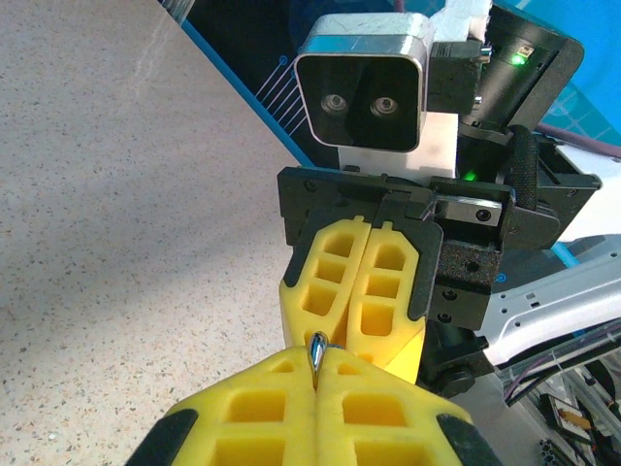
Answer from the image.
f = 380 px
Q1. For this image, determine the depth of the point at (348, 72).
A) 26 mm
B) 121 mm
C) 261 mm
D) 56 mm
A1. B

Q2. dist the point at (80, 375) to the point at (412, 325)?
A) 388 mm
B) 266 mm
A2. B

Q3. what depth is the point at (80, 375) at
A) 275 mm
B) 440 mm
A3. A

